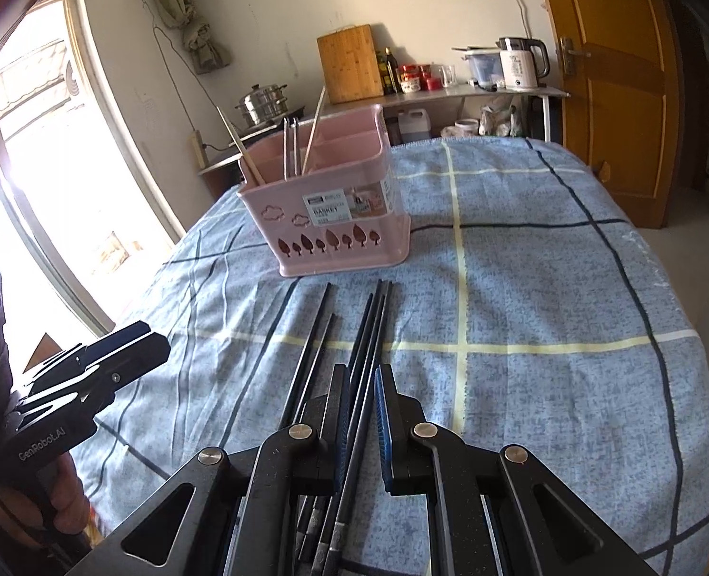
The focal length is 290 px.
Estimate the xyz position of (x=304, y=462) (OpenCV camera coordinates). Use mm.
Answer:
(-14, 47, 68)

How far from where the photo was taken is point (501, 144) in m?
0.439

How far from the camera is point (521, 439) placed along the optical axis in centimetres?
13.6

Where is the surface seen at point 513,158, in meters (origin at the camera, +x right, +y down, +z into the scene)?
(0.259, -0.216, 0.396)

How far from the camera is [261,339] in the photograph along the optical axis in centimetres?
26.2

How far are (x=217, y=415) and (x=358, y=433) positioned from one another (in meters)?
0.126

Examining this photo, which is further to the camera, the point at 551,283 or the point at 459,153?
the point at 459,153

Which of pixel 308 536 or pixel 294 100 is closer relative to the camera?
pixel 308 536

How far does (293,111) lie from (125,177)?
962 millimetres

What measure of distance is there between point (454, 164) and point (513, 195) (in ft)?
0.457

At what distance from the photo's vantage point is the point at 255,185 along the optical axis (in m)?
0.292

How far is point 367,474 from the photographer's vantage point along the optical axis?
0.150 m

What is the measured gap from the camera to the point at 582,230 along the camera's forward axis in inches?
9.29

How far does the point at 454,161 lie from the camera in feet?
1.416

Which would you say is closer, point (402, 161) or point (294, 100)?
point (402, 161)

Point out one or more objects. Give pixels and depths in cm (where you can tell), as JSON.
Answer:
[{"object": "pink utensil basket", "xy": [333, 218], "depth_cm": 26.6}, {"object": "bright window", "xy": [37, 162]}]

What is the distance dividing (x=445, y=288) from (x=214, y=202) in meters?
1.671

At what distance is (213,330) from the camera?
294 mm
